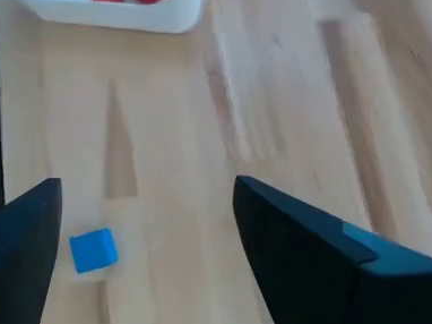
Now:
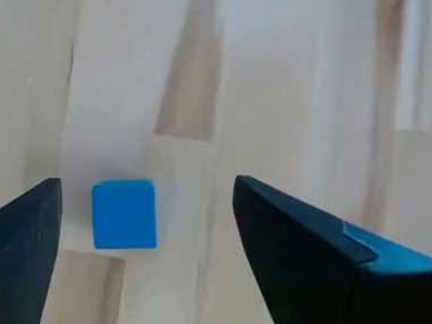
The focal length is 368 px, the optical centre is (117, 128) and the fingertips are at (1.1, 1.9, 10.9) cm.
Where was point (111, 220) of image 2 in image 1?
[83, 256]
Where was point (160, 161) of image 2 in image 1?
[110, 215]
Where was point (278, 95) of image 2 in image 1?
[170, 159]
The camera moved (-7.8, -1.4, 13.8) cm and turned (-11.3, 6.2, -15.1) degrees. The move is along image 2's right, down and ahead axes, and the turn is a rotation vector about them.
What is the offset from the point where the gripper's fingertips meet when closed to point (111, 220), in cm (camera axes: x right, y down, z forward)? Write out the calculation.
Same point in image 1: (83, 256)
Lens distortion: small
Corrected for the turn = (83, 256) rotated by (11.3, -6.2, 15.1) degrees = (23, 163)
Shift in x = 23 - 111 = -88 px
Pixels from centre = 23 - 117 = -94 px
Depth = (focal length · move right - pixels from centre · move ahead) / shift = (368 · (-7.8) - (-94) · 13.8) / (-88) = (-2870.4 - (-1297.2)) / (-88) = -1573.2 / (-88) = 17.9 cm
Right of the camera = (x - centre x) · depth / focal length = (111 - 117) · 17.9 / 368 = -0.3 cm
Down from the camera = (y - centre y) · depth / focal length = (220 - 128) · 17.9 / 368 = 4.5 cm
From the fingertips = (right, down, depth) - fingertips = (-0.3, 4.5, 17.9) - (1.1, 1.9, 10.9) = (-1.4, 2.6, 7.0) cm
Between the fingers? no
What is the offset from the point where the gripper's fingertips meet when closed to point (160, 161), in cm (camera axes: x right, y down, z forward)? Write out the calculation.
Same point in image 1: (110, 215)
Lens distortion: small
Corrected for the turn = (110, 215) rotated by (11.3, -6.2, 15.1) degrees = (58, 132)
Shift in x = 58 - 160 = -102 px
Pixels from centre = 58 - 117 = -59 px
Depth = (focal length · move right - pixels from centre · move ahead) / shift = (368 · (-7.8) - (-59) · 13.8) / (-102) = (-2870.4 - (-814.2)) / (-102) = -2056.2 / (-102) = 20.2 cm
Right of the camera = (x - centre x) · depth / focal length = (160 - 117) · 20.2 / 368 = 2.4 cm
Down from the camera = (y - centre y) · depth / focal length = (161 - 128) · 20.2 / 368 = 1.8 cm
From the fingertips = (right, down, depth) - fingertips = (2.4, 1.8, 20.2) - (1.1, 1.9, 10.9) = (1.3, -0.1, 9.3) cm
Between the fingers? no
